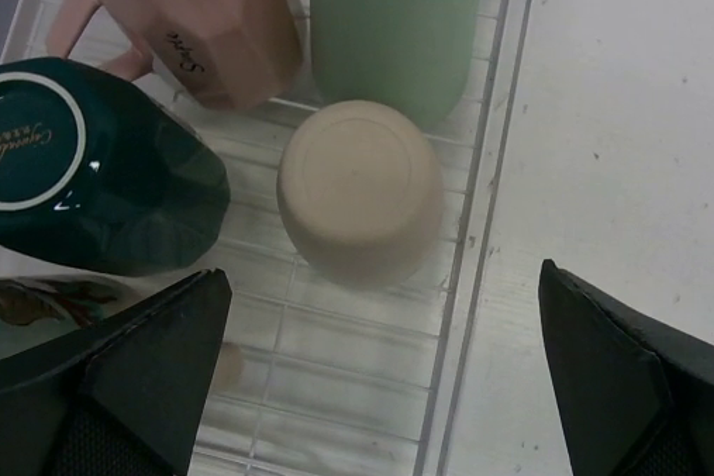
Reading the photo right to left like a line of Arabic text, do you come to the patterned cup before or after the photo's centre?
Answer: after
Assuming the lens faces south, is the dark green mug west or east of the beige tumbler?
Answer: east
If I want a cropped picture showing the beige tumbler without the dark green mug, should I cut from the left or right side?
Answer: left
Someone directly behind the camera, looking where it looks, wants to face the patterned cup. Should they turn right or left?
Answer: left
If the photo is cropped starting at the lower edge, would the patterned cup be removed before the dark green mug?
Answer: yes
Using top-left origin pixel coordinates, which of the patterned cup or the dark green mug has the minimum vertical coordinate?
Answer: the dark green mug
